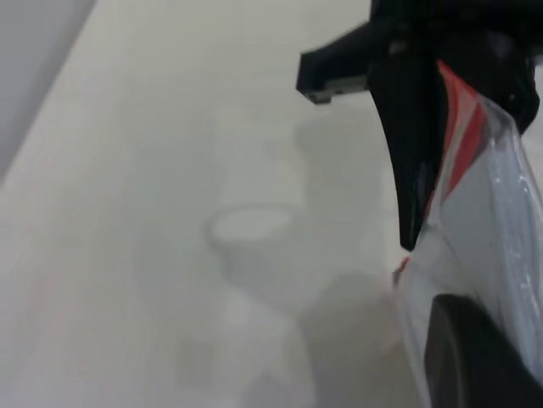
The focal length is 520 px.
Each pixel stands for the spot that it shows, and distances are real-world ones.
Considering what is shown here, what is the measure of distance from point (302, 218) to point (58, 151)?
20.7 centimetres

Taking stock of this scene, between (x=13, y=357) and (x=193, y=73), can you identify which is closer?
(x=13, y=357)

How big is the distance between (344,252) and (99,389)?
0.553 feet

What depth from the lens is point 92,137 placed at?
42.0cm

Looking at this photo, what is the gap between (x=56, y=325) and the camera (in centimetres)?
33.1

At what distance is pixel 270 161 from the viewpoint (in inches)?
15.13

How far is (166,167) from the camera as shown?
39.3 cm

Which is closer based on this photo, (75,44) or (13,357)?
(13,357)

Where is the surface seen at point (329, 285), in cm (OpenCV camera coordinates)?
(3.3, 4.7, 32.5)

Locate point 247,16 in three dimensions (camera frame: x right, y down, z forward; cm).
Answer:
(-2.7, -17.8, 48.0)

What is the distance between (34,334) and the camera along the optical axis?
0.33 metres

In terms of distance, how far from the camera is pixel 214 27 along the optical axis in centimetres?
47.8

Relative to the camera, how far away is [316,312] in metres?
0.32

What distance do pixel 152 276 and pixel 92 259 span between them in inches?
1.84

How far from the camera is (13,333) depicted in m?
0.33

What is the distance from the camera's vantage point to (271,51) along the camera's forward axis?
0.45 m

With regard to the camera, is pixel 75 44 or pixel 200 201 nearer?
pixel 200 201

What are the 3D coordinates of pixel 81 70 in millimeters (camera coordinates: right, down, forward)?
(-175, -124, 467)

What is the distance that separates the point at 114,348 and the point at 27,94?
0.857 feet

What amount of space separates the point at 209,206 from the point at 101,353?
11.9cm

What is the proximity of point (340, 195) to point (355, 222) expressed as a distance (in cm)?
2.4
